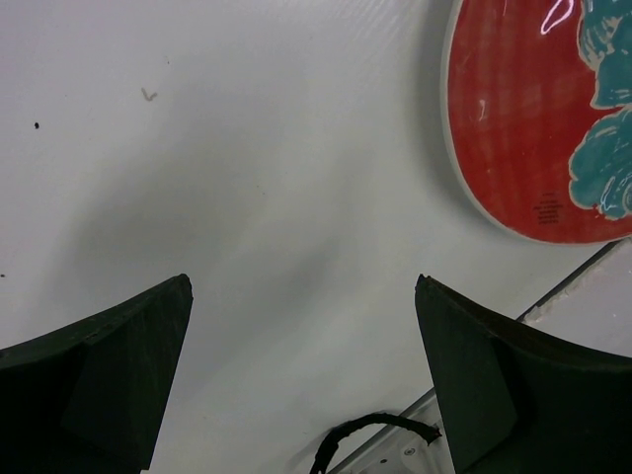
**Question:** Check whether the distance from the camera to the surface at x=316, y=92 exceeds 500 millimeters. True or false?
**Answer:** false

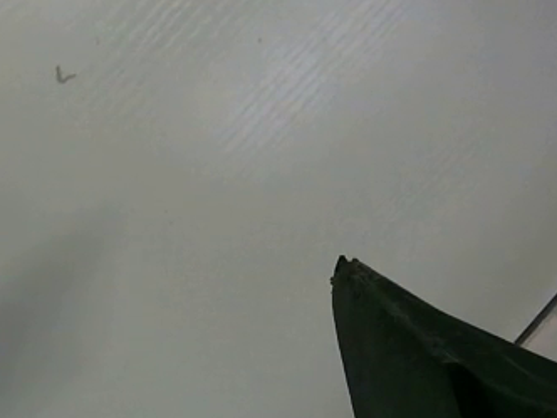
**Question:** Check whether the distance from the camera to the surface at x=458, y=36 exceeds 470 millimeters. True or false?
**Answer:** false

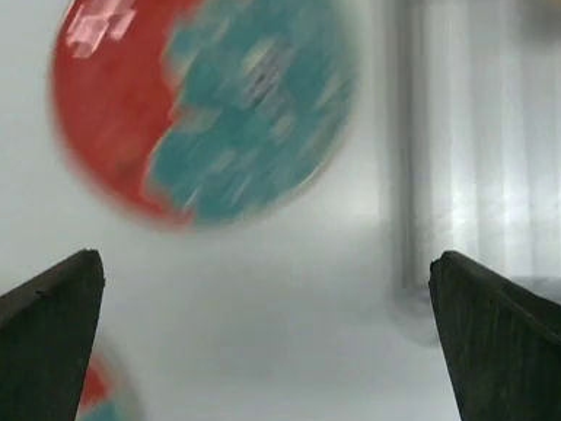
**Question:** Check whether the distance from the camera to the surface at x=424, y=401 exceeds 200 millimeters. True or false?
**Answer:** true

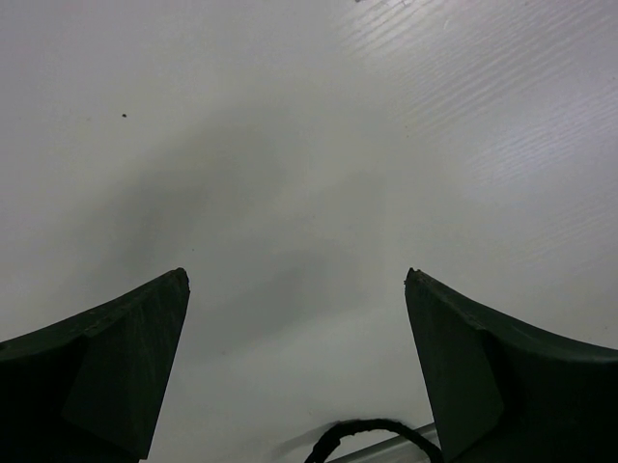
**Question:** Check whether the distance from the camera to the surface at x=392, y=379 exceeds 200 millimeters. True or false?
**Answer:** true

